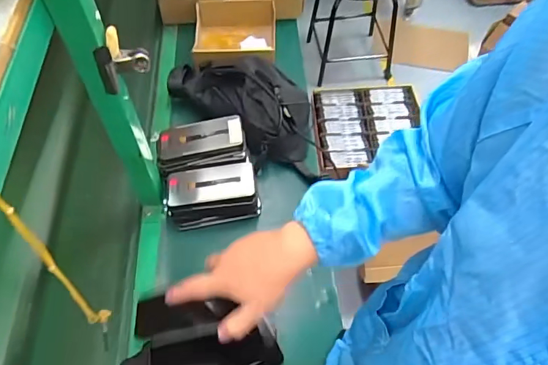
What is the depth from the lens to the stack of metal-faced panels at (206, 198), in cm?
79.3
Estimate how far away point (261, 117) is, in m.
0.827
